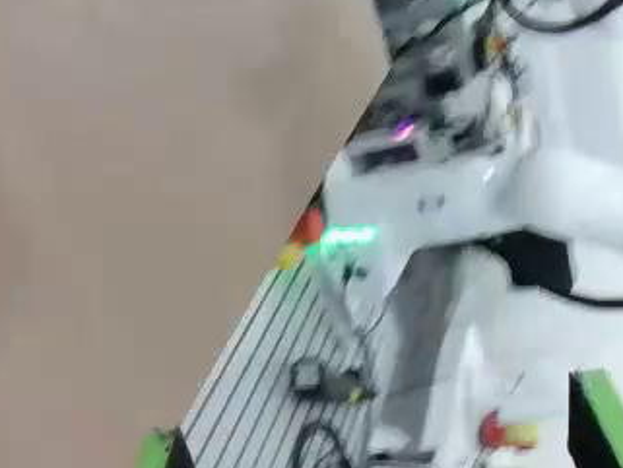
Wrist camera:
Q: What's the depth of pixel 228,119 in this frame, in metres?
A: Pixel 228,119 is at a depth of 0.594 meters.
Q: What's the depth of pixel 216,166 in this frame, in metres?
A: Pixel 216,166 is at a depth of 0.569 meters.
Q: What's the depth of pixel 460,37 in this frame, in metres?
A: Pixel 460,37 is at a depth of 2.466 meters.
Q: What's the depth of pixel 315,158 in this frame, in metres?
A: Pixel 315,158 is at a depth of 0.757 meters.
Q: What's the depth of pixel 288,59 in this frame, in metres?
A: Pixel 288,59 is at a depth of 0.716 meters.
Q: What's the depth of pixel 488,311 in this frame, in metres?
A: Pixel 488,311 is at a depth of 4.071 meters.
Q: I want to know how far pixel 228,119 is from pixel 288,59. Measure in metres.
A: In the real scene, pixel 228,119 and pixel 288,59 are separated by 0.155 meters, point to point.
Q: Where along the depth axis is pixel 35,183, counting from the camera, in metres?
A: Pixel 35,183 sits 0.382 meters from the camera.
